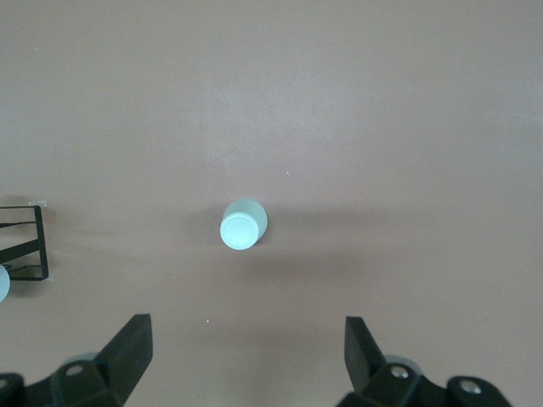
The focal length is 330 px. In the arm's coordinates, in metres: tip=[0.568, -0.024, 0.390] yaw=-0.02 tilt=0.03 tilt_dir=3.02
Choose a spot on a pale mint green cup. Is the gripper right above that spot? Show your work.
Pale mint green cup: at (243, 224)
Spot straight below the gripper: (272, 213)
Gap right in the picture: about -0.040 m
Gap up in the picture: about -0.002 m
Picture right, in the arm's axes = (cos(yaw), sin(yaw)) = (cos(-0.02), sin(-0.02)) = (1.000, -0.020)
Picture up, in the arm's axes = (-sin(yaw), cos(yaw)) = (0.020, 1.000)
Move = gap right * picture right + gap up * picture up = -0.040 * (1.000, -0.020) + (-0.002) * (0.020, 1.000) = (-0.040, -0.001) m
New position = tip + move = (0.568, -0.024) + (-0.040, -0.001) = (0.528, -0.025) m
Length of the move = sqrt((-0.040)^2 + (-0.001)^2) = 0.040 m
Lined up (within 0.02 m)? 0.040 >= 0.02, so no
